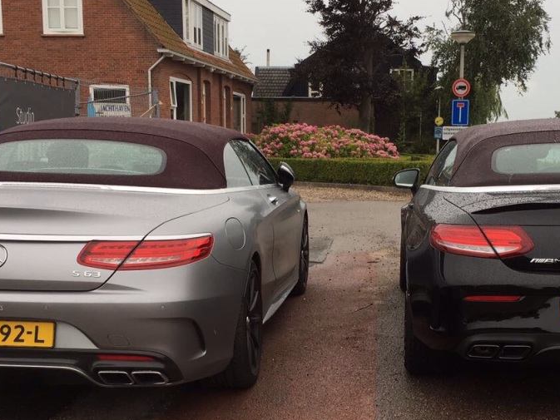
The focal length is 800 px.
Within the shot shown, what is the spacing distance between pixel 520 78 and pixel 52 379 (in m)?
46.3

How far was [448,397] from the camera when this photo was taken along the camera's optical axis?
4.21 metres

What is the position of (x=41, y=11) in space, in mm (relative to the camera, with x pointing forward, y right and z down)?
(27475, -7754, -6444)

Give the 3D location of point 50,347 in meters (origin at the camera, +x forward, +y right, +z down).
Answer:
(3.43, -0.97, 0.58)

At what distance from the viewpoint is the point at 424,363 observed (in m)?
4.35

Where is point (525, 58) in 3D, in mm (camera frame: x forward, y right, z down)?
(45704, 14065, -8649)

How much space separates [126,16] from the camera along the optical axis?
88.9 feet

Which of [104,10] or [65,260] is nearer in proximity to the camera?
[65,260]

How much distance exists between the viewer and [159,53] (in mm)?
27308

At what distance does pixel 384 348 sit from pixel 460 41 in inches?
894

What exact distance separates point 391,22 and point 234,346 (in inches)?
1524

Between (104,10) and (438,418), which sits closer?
(438,418)

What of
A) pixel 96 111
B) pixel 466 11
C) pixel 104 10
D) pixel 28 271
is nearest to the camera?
pixel 28 271

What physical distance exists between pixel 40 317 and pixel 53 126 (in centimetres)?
162

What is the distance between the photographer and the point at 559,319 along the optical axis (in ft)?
11.7

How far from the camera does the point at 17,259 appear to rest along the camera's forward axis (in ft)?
11.3

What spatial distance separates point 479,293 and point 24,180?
91.4 inches

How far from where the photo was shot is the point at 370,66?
40.9 m

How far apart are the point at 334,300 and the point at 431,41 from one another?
135 ft

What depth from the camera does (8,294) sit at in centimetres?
344

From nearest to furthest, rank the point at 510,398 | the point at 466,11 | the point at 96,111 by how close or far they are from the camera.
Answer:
1. the point at 510,398
2. the point at 96,111
3. the point at 466,11

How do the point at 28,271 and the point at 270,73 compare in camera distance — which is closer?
the point at 28,271

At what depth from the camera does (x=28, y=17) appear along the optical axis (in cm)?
2757
